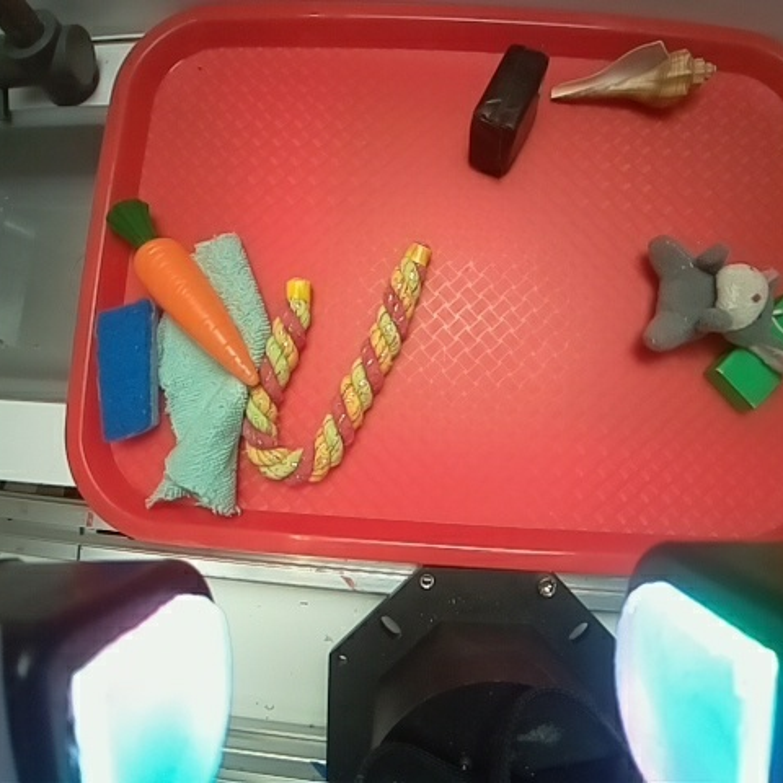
Question: What's the box's width, in centimeters?
Answer: 2.9 centimeters.

Question: How far from the camera would you say the box is, in centimeters?
Answer: 26.3 centimeters.

Question: How long is the box at its longest point, in centimeters?
Answer: 6.5 centimeters.

Question: The shell is how far from the camera, in centimeters?
Answer: 28.3 centimeters.

Question: Distance, the box located at (506, 110) to the shell located at (637, 77), in centimeters?
Answer: 8.6 centimeters.

